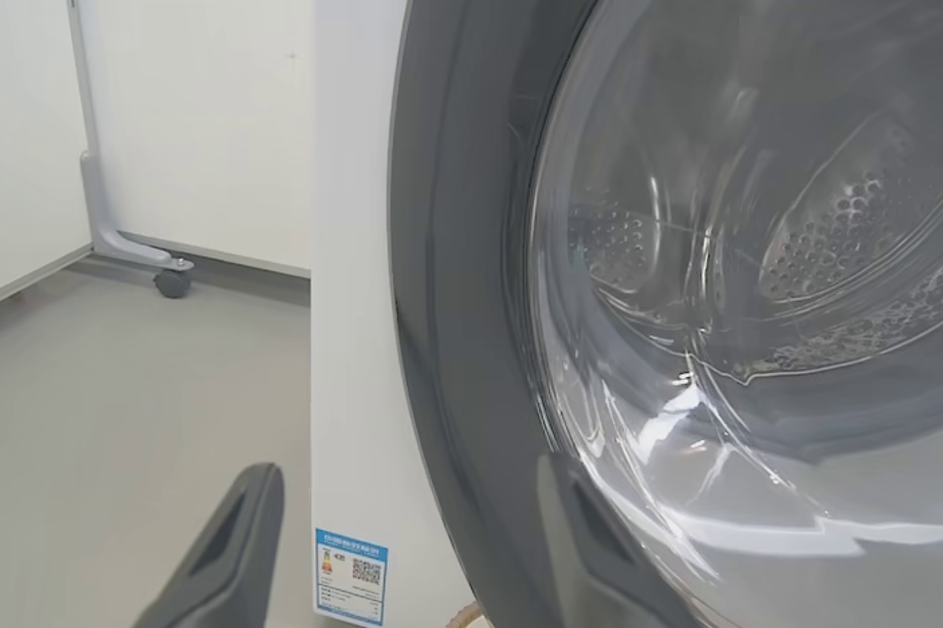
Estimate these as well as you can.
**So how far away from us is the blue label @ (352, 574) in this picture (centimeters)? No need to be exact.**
Roughly 57 centimeters.

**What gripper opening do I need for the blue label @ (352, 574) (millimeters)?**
My estimate is 64 millimeters.

